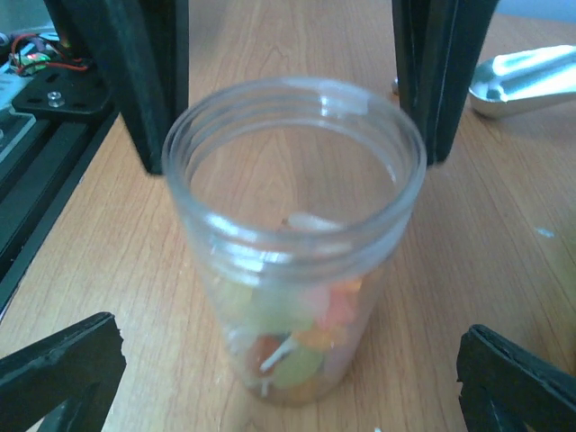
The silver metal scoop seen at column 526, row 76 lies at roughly 0.313 m from the camera.
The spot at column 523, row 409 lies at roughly 0.067 m from the camera.
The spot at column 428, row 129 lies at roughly 0.084 m from the camera.
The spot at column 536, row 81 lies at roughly 0.308 m from the camera.
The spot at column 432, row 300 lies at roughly 0.203 m from the camera.
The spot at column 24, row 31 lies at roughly 0.353 m from the camera.
